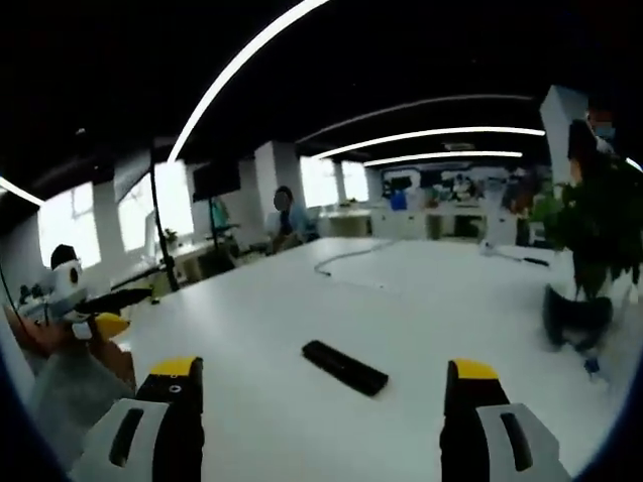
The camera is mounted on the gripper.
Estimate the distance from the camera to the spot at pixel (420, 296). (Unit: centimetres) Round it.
~45 centimeters

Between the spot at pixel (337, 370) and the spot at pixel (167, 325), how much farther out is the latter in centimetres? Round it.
~18 centimeters

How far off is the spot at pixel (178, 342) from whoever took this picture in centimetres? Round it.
~36 centimeters

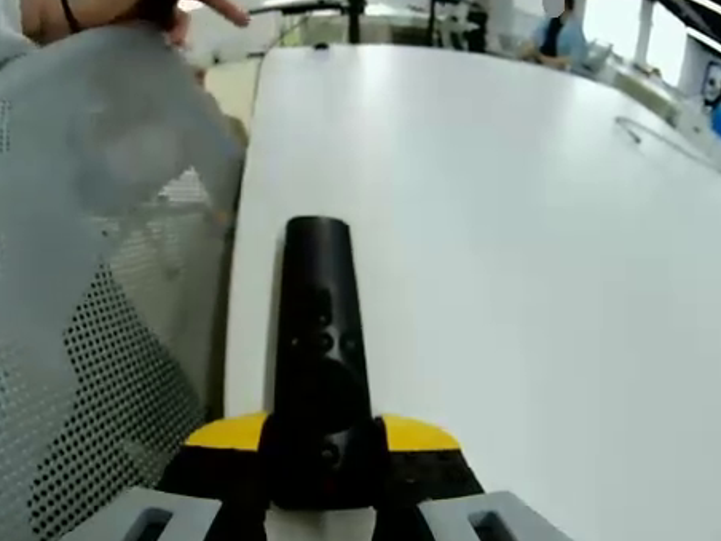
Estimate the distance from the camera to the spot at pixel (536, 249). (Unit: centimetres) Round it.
~21 centimeters

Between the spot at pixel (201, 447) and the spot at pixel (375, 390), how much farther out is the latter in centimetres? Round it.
~6 centimeters

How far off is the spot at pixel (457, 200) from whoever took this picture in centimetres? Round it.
~24 centimeters

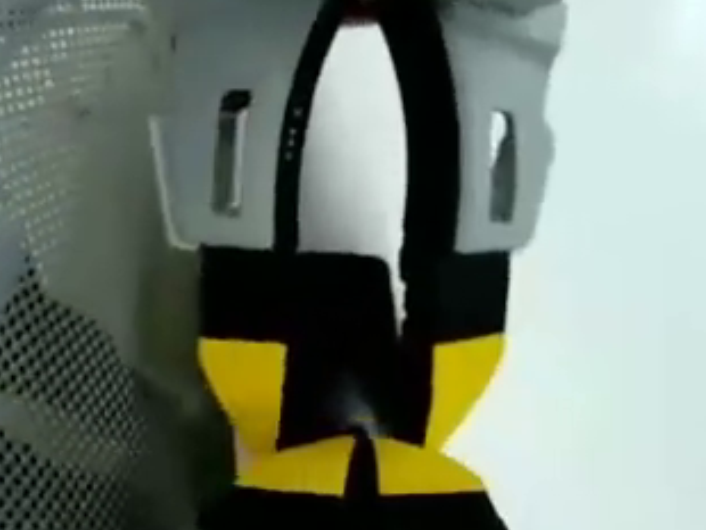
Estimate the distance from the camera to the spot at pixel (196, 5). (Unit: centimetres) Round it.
~8 centimeters

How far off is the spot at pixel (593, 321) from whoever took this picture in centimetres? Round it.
~18 centimeters

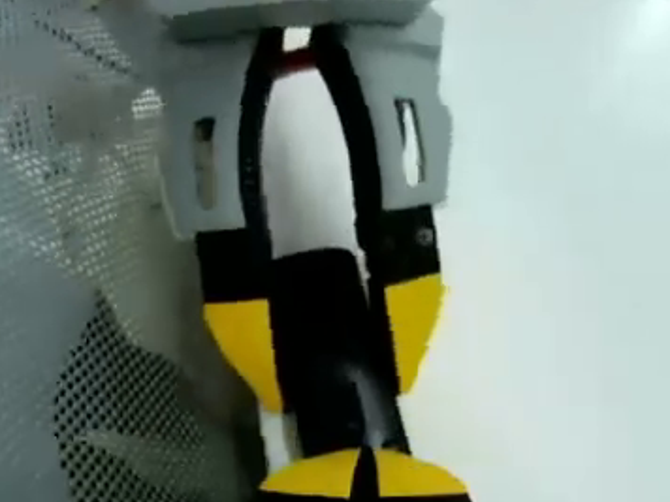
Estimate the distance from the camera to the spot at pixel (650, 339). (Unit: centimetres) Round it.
~15 centimeters

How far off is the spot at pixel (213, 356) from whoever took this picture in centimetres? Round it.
~16 centimeters

